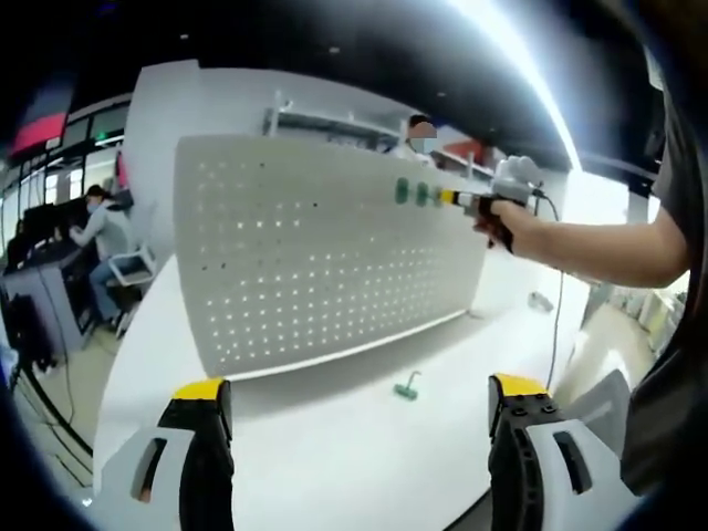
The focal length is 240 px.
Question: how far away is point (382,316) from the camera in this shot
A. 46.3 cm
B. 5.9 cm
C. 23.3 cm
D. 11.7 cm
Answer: A.

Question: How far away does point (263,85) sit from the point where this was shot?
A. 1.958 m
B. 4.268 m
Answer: A.

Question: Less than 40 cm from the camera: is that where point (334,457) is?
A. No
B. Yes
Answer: B.

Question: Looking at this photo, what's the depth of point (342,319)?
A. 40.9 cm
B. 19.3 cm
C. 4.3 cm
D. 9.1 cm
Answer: A.

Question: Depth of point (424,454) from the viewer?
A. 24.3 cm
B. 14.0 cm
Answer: A.

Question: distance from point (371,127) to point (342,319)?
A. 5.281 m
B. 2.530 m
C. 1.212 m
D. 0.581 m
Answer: B.

